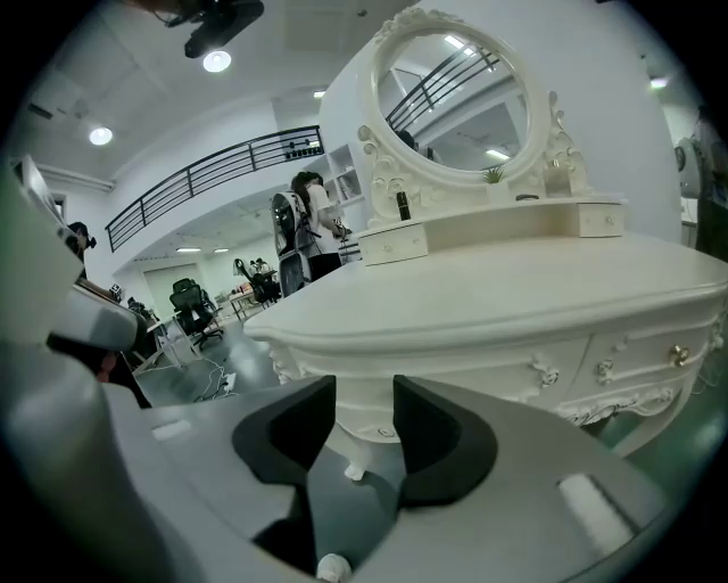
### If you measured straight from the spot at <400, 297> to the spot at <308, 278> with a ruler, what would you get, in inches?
35.8

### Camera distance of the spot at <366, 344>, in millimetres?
149

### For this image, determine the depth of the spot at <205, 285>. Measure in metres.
3.857

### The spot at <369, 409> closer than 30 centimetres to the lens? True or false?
true

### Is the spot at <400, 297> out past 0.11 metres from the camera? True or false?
true

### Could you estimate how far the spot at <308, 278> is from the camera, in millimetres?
1033

